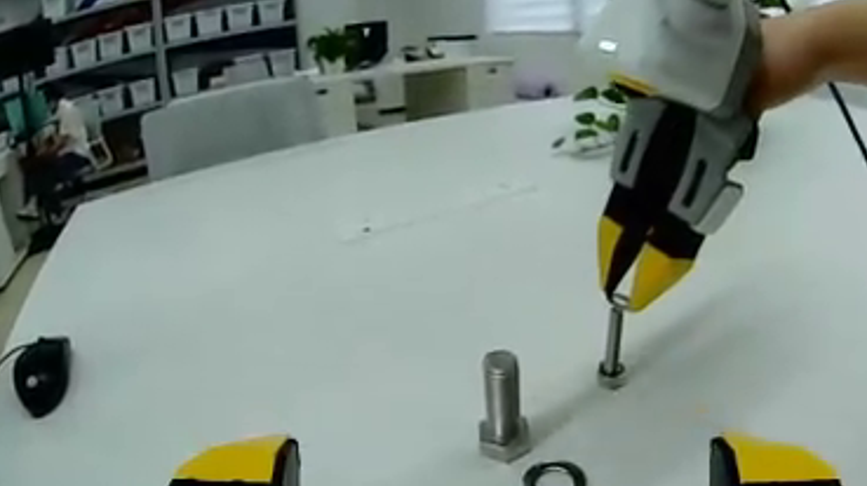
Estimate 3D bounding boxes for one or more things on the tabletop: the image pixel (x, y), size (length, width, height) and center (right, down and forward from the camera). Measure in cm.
silver metal bolt: [503, 433], [2.7, 1.8, 6.6], [3.7, 9.4, 26.1] cm

